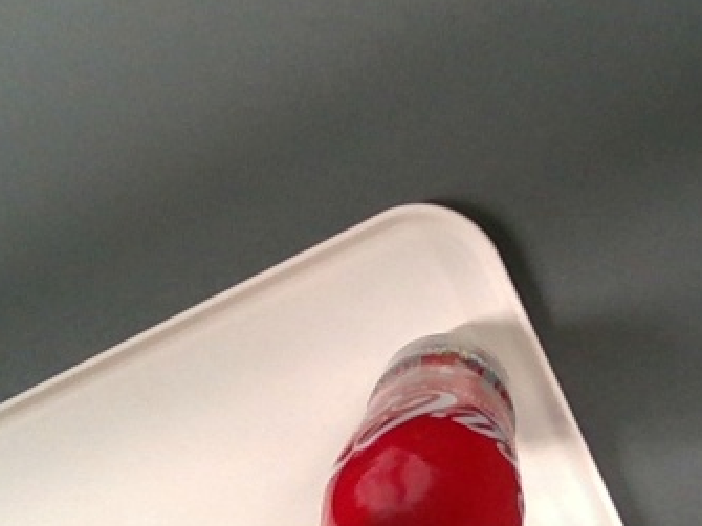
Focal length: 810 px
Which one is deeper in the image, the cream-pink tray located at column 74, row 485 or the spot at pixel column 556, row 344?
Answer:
The cream-pink tray located at column 74, row 485 is the farther one.
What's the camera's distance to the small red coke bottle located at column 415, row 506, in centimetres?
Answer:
Maybe 17 centimetres.
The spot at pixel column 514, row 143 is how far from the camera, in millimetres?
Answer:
Roughly 309 millimetres from the viewpoint.
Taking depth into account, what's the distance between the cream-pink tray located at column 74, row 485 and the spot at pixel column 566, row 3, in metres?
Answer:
Somewhere around 0.29 metres.
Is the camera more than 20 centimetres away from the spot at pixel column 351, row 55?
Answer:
yes
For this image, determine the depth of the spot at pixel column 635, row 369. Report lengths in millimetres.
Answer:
That's 297 millimetres.
